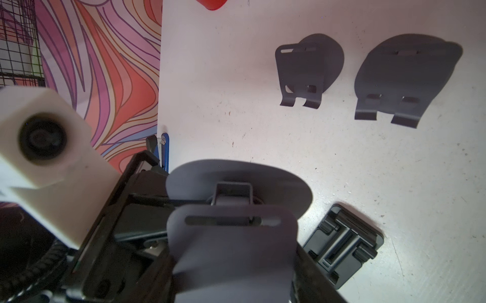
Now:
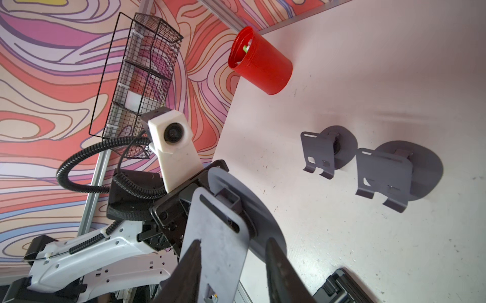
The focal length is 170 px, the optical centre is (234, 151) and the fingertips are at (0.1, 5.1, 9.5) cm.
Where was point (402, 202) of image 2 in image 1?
[414, 115]
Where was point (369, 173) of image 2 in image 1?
[376, 86]
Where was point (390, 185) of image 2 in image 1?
[403, 96]
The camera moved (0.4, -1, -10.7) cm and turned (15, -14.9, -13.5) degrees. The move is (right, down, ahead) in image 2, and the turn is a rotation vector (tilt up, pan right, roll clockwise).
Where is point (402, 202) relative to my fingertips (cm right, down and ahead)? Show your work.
In image 1: (414, 115)
Lens distortion: small
With the camera's turn undone = (414, 115) rotated by (-15, 14.9, 13.5) degrees = (551, 224)
Shift in x = 551 - 402 = 149 px
Pixels from centre = 551 - 234 = 317 px
Depth = (focal length * move right - pixels from centre * move ahead) / shift = (170 * 0.4 - 317 * (-10.7)) / 149 = (68 - (-3391.9)) / 149 = 3459.9 / 149 = 23.2 cm
Right of the camera ≈ 22.9 cm
Down from the camera ≈ 6.6 cm
Offset = (right, down, depth) - fingertips = (22.9, 6.6, 23.2) - (0.1, 5.1, 9.5) = (22.8, 1.5, 13.7) cm
Is that point where the fingertips would close? no
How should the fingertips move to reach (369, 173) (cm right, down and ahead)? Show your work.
In image 1: (376, 86)
Lens distortion: small
With the camera's turn undone = (376, 86) rotated by (-15, 14.9, 13.5) degrees = (474, 170)
Shift in x = 474 - 369 = 105 px
Pixels from centre = 474 - 234 = 240 px
Depth = (focal length * move right - pixels from centre * move ahead) / shift = (170 * 0.4 - 240 * (-10.7)) / 105 = (68 - (-2568)) / 105 = 2636 / 105 = 25.1 cm
Right of the camera ≈ 19.9 cm
Down from the camera ≈ 3.1 cm
Offset = (right, down, depth) - fingertips = (19.9, 3.1, 25.1) - (0.1, 5.1, 9.5) = (19.8, -2.0, 15.6) cm
Is that point where the fingertips would close? no
